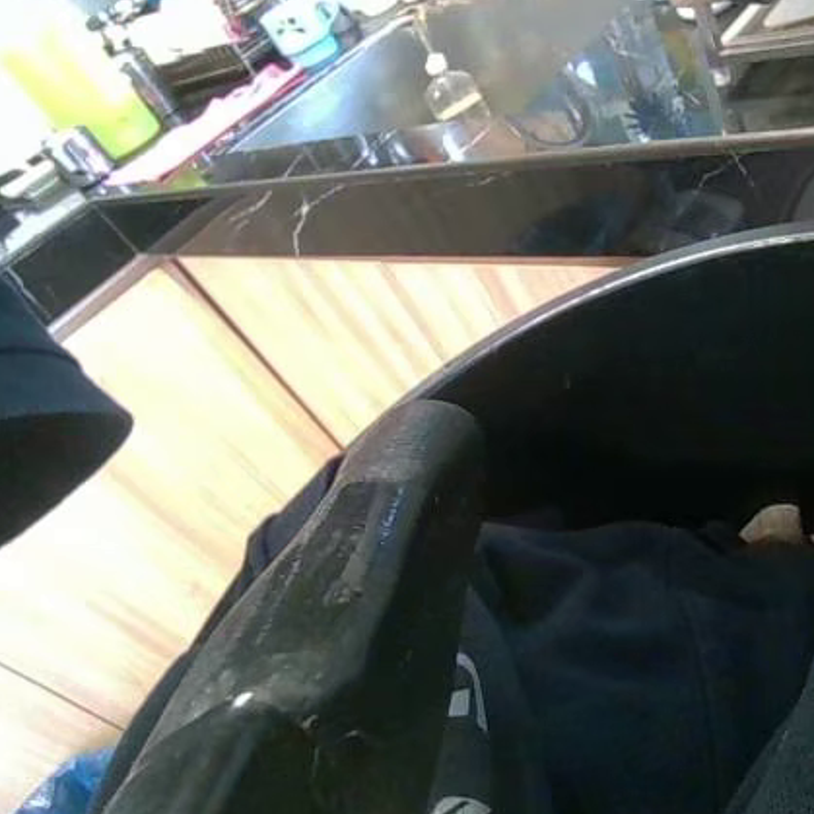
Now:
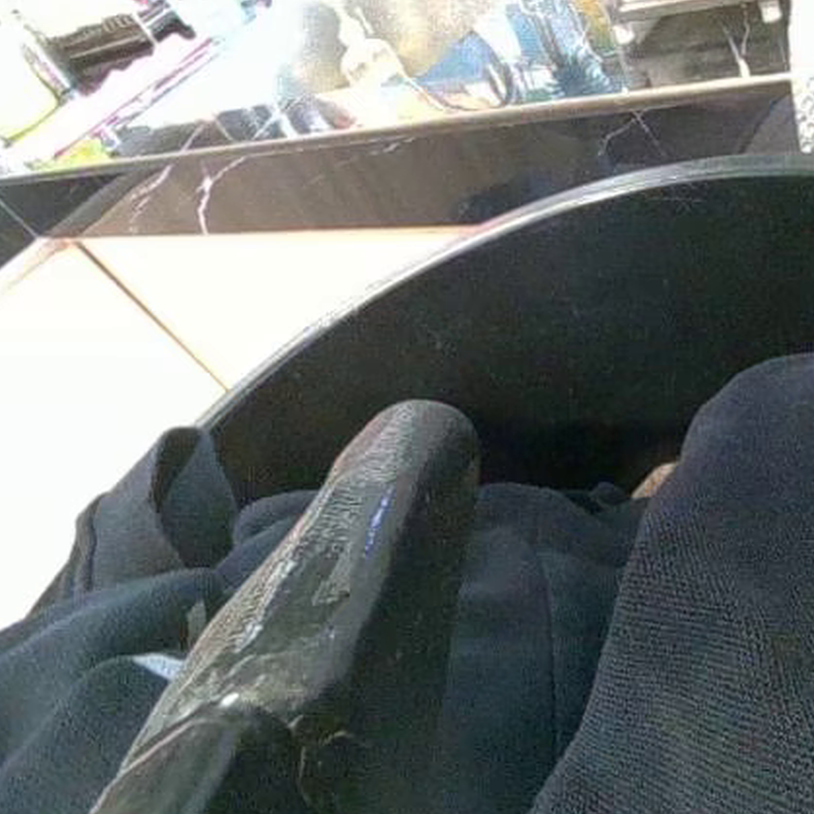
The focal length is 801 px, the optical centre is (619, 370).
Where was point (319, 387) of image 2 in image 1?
hidden
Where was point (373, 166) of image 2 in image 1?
[458, 195]
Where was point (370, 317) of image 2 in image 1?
[505, 359]
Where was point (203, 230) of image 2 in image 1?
[295, 252]
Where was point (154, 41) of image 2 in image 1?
[252, 71]
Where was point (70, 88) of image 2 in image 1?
[172, 113]
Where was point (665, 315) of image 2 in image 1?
[787, 366]
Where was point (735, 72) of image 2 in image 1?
out of view
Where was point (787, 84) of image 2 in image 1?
out of view
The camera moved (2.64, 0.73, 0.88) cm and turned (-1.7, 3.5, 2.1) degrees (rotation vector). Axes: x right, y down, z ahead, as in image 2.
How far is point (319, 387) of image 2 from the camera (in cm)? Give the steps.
Same point in image 1: hidden, so can't triangulate
Depth ≈ 26.7 cm
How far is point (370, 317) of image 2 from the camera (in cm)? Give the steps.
Same point in image 1: (505, 359)
Lens distortion: small
Corrected for the turn = (505, 359) rotated by (1.7, -3.5, -2.1) degrees = (454, 340)
Shift in x = 454 - 370 = 84 px
Pixels from centre = 454 - 619 = -165 px
Depth = (focal length · move right - pixels from centre · move ahead) / shift = (801 · 2.64 - (-165) · 0.88) / 84 = (2114.64 - (-145.2)) / 84 = 2259.84 / 84 = 26.9 cm
